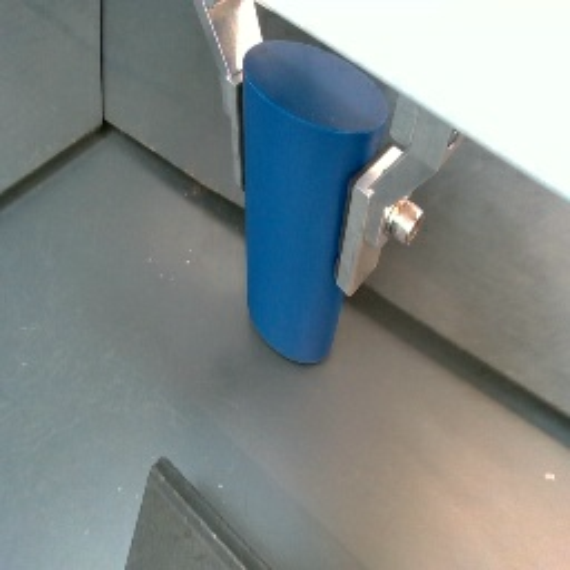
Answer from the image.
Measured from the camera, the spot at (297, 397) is 175mm away.
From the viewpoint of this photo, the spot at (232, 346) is 189mm away.
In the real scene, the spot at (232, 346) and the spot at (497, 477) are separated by 135mm, point to point.
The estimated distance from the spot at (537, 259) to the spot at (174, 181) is 227mm.
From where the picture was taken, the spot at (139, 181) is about 258mm away.
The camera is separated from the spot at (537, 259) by 164mm.
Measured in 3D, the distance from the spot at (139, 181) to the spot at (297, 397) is 173mm.
